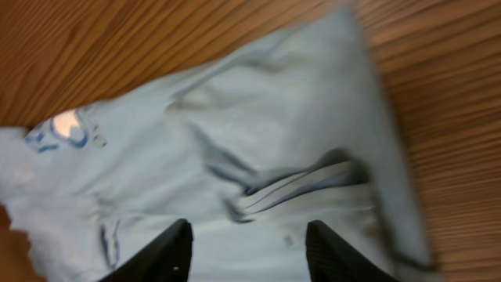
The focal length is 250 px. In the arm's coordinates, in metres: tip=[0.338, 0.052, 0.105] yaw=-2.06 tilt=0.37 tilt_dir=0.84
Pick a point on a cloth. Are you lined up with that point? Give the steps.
Cloth: pixel (143, 160)
Spot straight below the gripper: (300, 139)
Error right in the image ≈ -0.160 m
Error up in the image ≈ -0.044 m
Image right, in the arm's axes = (cos(yaw), sin(yaw)) = (cos(-2.06), sin(-2.06)) = (-0.470, -0.883)
Image up, in the arm's axes = (-sin(yaw), cos(yaw)) = (0.883, -0.470)
Move = error right × image right + error up × image up = -0.160 × (-0.470, -0.883) + (-0.044) × (0.883, -0.470) = (0.036, 0.162) m
Goal = tip + move = (0.338, 0.052) + (0.036, 0.162) = (0.374, 0.214) m
Length of the move = √(0.036² + 0.162²) = 0.166 m
Lined up (within 0.02 m)? 0.166 ≥ 0.02, so no
